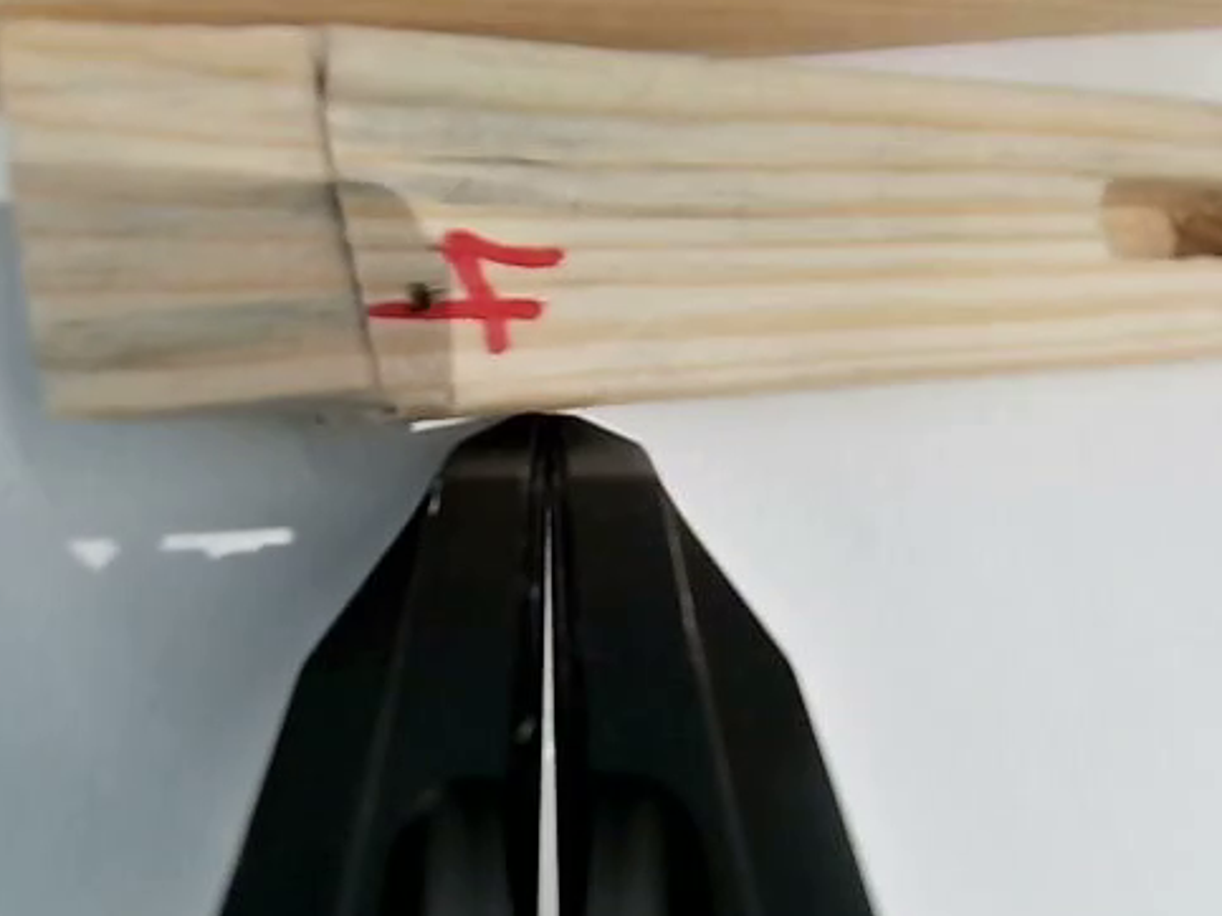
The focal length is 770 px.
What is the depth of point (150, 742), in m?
0.086
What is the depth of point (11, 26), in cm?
7.1
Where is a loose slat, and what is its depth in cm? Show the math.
Location: (752, 218)
Endpoints: (671, 395), (674, 56)
Apparent span = √((674 - 671)² + (395 - 56)²) = 339 px
Actual span ≈ 3.9 cm
Distance = focal length · actual span / apparent span = 770 · 3.9 / 339 = 8.9 cm
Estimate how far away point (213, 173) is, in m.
0.076
